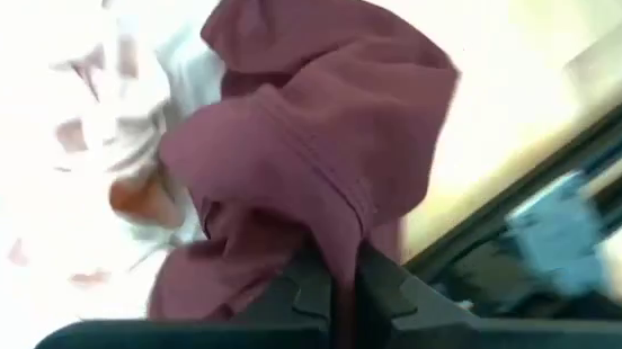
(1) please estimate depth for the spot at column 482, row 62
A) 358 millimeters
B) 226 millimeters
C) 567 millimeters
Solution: B
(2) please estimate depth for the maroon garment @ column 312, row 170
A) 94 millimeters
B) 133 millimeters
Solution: A
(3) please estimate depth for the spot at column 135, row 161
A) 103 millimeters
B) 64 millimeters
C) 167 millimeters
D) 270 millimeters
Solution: C
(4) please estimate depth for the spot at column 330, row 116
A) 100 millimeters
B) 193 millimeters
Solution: A
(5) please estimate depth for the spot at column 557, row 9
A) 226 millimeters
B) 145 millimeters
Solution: A
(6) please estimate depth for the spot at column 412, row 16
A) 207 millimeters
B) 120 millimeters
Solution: A
